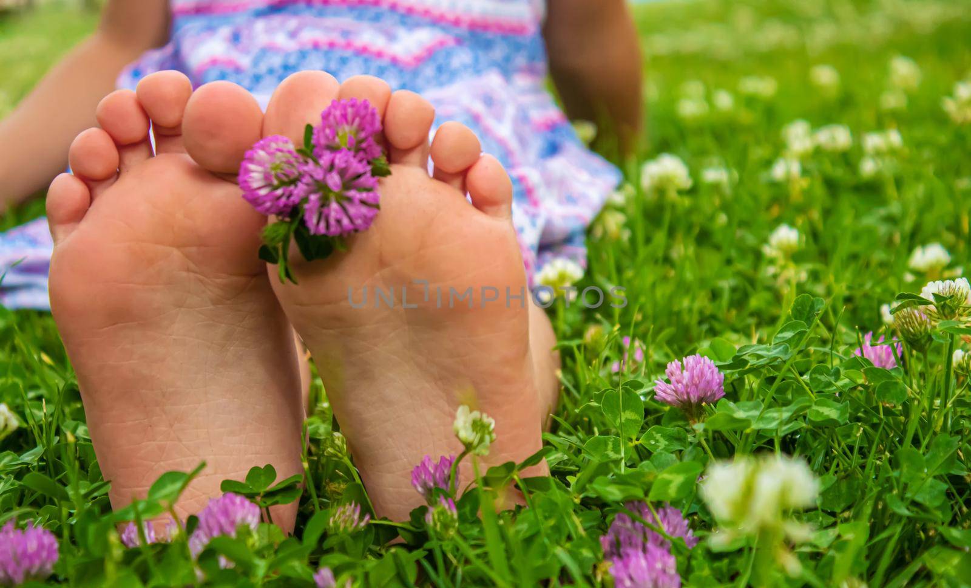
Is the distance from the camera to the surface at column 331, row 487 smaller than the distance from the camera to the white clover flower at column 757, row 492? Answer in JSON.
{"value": false}
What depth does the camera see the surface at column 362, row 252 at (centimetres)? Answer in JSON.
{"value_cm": 28.4}
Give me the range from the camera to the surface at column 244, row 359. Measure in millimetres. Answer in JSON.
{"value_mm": 299}
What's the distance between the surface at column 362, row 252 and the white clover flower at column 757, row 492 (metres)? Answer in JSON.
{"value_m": 0.106}
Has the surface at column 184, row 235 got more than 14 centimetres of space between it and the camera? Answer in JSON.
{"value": true}
